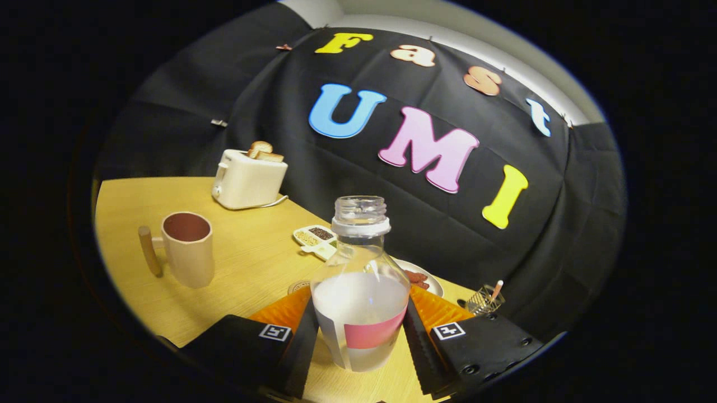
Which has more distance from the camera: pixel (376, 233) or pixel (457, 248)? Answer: Pixel (457, 248)
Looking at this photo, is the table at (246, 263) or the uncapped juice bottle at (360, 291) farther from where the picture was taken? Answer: The table
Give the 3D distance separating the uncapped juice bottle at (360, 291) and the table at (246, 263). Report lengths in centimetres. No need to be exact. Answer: Around 29 cm
